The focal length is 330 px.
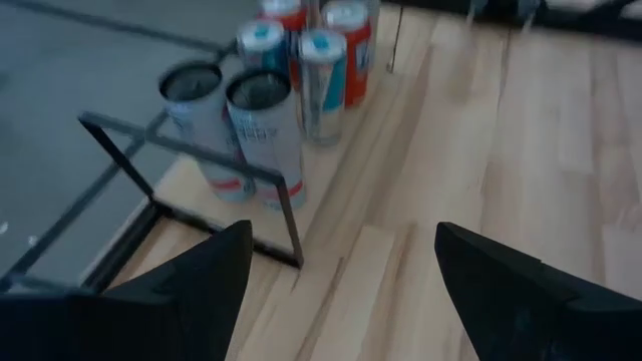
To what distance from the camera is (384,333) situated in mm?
338

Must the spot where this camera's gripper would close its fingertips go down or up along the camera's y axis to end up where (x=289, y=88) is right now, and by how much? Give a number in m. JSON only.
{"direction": "up", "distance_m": 0.096}

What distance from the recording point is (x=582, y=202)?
0.418 metres

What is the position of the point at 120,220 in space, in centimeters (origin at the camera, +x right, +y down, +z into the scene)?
(-87.1, 15.7, 138.8)

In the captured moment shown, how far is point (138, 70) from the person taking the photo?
2.022 m

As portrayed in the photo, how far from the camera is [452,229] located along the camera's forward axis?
100 mm

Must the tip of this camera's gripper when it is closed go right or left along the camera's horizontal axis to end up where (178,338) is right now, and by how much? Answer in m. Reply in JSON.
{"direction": "left", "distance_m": 0.036}

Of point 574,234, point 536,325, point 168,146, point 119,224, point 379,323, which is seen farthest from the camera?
point 119,224

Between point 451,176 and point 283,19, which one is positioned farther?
point 451,176

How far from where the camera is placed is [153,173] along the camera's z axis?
1.549m

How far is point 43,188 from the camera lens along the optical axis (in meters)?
1.518

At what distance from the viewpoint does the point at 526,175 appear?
1.457 ft

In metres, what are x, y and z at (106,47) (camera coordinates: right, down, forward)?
(-1.481, -0.932, 2.200)

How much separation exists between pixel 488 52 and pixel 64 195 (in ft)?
5.824

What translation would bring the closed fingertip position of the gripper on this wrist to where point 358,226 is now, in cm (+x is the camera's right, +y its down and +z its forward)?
(3.4, 3.4, 30.0)

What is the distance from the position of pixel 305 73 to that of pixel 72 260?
4.717 ft

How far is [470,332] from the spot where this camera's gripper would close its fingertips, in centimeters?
4.3

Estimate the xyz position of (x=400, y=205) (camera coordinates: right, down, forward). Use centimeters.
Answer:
(10.1, 2.8, 42.5)

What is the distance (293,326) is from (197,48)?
2.234 meters

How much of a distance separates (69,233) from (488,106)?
162.7cm

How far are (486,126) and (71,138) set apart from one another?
1.986 m

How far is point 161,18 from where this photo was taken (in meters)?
2.415

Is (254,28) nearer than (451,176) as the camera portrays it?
Yes

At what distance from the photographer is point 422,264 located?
1.242 ft

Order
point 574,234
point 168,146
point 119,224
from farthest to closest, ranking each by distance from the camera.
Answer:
point 119,224
point 574,234
point 168,146

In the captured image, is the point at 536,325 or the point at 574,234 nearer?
the point at 536,325

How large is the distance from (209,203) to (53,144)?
182.3 centimetres
